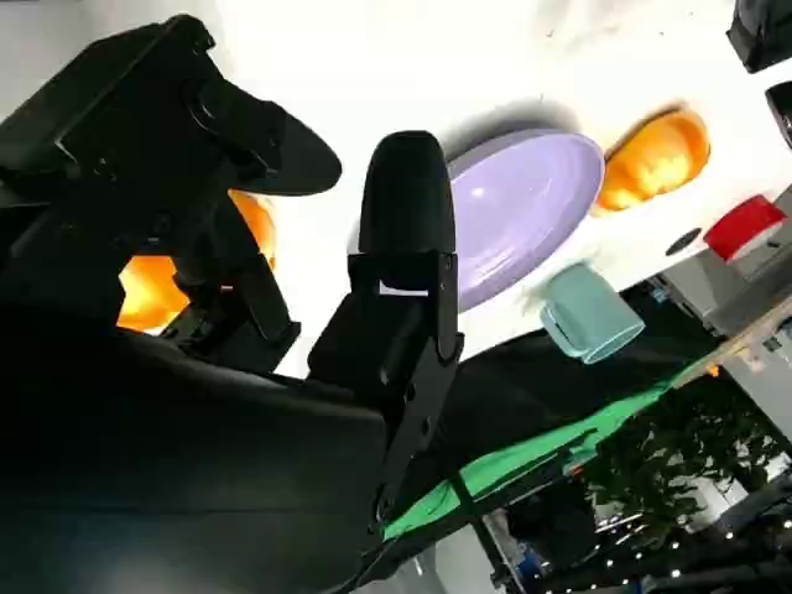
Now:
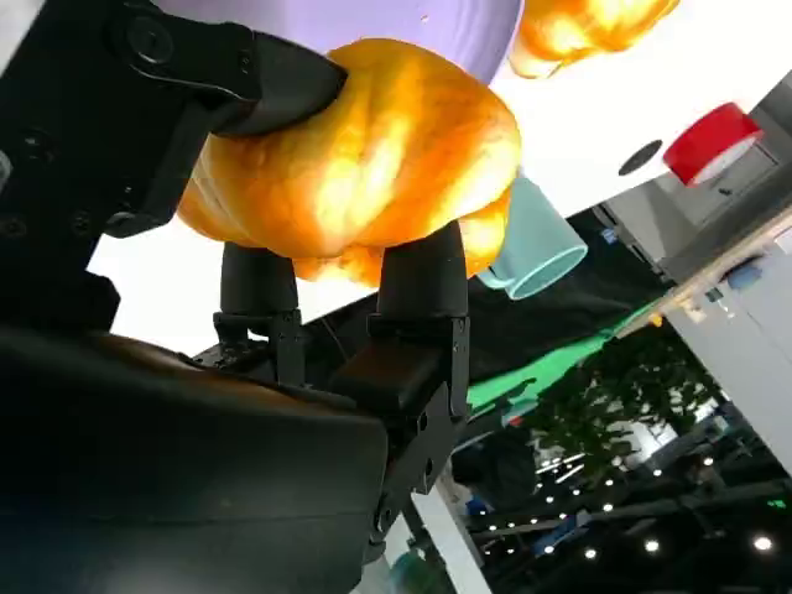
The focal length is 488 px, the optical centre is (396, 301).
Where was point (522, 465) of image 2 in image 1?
[581, 521]
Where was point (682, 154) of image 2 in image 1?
[720, 235]
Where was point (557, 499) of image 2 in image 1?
[618, 563]
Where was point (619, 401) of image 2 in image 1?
[680, 454]
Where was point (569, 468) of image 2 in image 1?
[629, 528]
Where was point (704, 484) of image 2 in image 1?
[784, 549]
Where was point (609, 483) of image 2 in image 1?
[675, 545]
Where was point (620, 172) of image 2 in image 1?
[667, 253]
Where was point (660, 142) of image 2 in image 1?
[699, 229]
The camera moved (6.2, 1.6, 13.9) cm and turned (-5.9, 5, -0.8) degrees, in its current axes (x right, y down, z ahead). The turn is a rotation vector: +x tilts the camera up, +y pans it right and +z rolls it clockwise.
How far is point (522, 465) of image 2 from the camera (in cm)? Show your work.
Same point in image 1: (581, 521)
Lens distortion: small
With the camera's turn undone = (581, 521) rotated by (5.9, -5, 0.8) degrees = (525, 460)
Parallax in y = 460 - 465 = -5 px, too small to triangulate
Depth by eye ≈ 341.1 cm
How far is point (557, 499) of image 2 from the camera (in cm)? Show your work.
Same point in image 1: (618, 563)
Lens distortion: small
With the camera's turn undone = (618, 563) rotated by (5.9, -5, 0.8) degrees = (556, 497)
Parallax in y = 497 - 499 = -2 px, too small to triangulate
Depth by eye ≈ 403.1 cm
